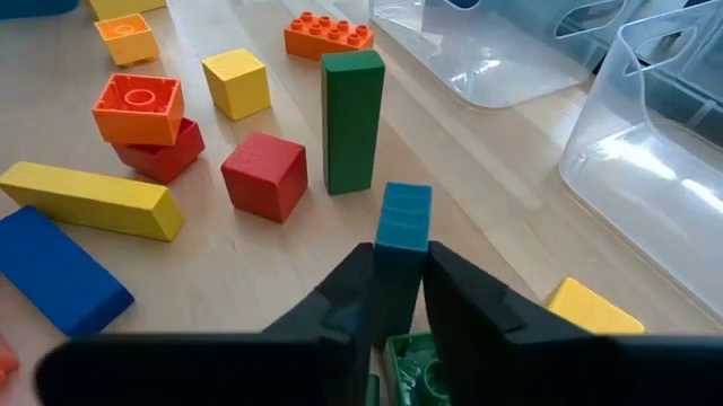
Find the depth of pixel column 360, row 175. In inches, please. 8 in, roughly.
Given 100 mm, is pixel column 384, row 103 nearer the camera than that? No
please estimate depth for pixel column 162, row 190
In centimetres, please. Estimated at 17 cm.
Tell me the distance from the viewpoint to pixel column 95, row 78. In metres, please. 0.26 m or so.
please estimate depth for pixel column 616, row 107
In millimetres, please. 184 mm, roughly.
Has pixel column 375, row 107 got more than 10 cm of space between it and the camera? Yes
